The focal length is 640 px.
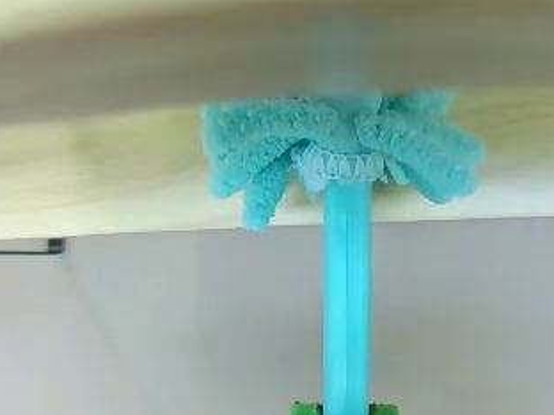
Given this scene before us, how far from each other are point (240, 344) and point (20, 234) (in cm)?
18.1

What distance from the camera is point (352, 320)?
12.4 centimetres

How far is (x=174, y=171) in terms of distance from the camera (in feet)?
0.70

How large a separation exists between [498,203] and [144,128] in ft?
0.39

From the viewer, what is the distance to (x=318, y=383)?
0.36 m

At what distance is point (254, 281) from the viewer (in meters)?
0.37

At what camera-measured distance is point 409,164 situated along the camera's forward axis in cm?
12.4

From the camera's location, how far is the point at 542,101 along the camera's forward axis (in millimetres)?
193

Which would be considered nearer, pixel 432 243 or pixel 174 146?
pixel 174 146

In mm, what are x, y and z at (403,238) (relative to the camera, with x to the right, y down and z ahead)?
(71, 17, 356)

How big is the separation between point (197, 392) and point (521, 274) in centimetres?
20.2

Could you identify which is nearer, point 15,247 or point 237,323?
point 237,323

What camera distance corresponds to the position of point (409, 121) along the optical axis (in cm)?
12.1

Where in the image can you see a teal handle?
(345, 293)

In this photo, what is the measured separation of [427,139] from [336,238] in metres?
0.03

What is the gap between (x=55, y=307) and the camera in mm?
392

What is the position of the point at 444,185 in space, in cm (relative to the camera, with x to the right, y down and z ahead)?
(3.4, -0.5, 12.7)
